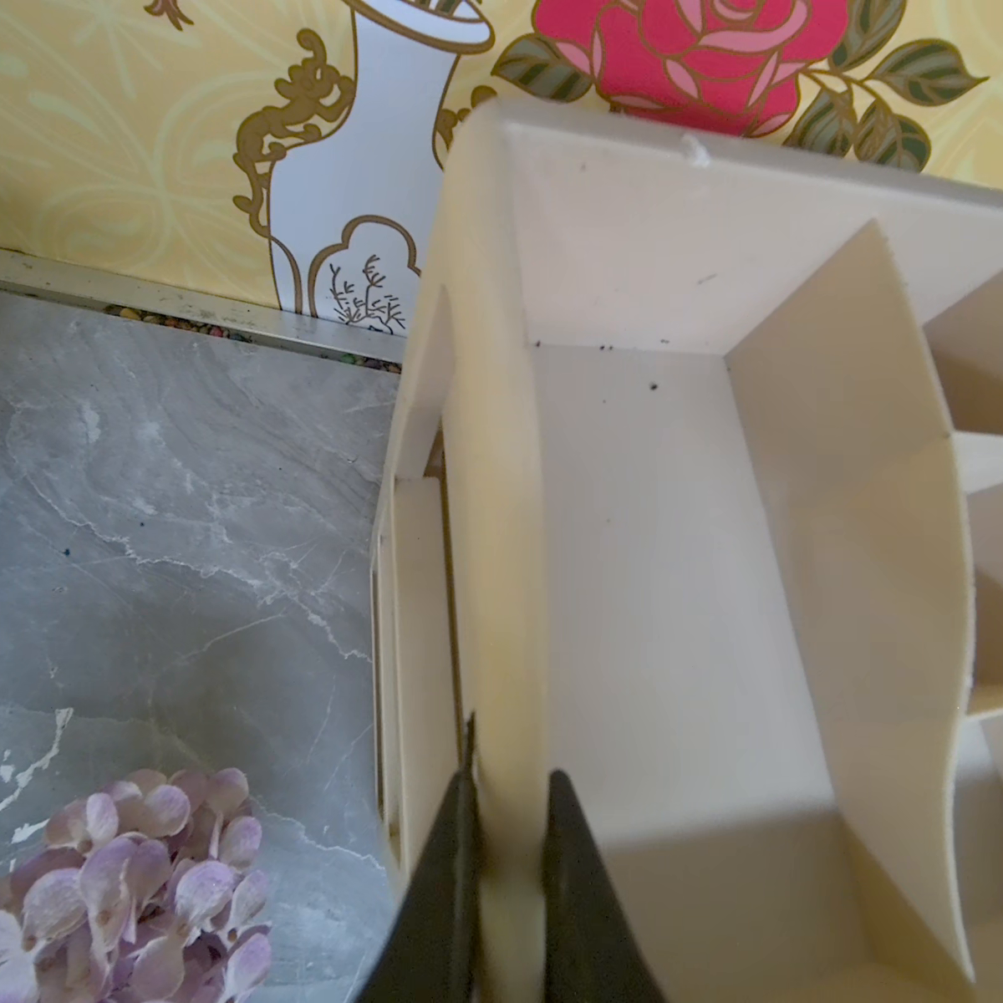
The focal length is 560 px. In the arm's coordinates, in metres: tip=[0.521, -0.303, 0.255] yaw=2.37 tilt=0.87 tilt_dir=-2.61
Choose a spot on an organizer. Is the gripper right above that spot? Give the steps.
Organizer: pixel (659, 468)
Going straight down, the gripper lands at: (501, 803)
Error right in the picture ≈ 0.079 m
Error up in the picture ≈ 0.091 m
Picture right, in the arm's axes = (cos(yaw), sin(yaw)) = (cos(2.37), sin(2.37)) = (-0.717, 0.697)
Picture up, in the arm's axes = (-sin(yaw), cos(yaw)) = (-0.697, -0.717)
Move = error right × picture right + error up × picture up = 0.079 × (-0.717, 0.697) + 0.091 × (-0.697, -0.717) = (-0.120, -0.010) m
Goal = tip + move = (0.521, -0.303) + (-0.120, -0.010) = (0.401, -0.313) m
Length of the move = √((-0.120)² + (-0.010)²) = 0.120 m
Lined up (within 0.02 m)? 0.120 ≥ 0.02, so no
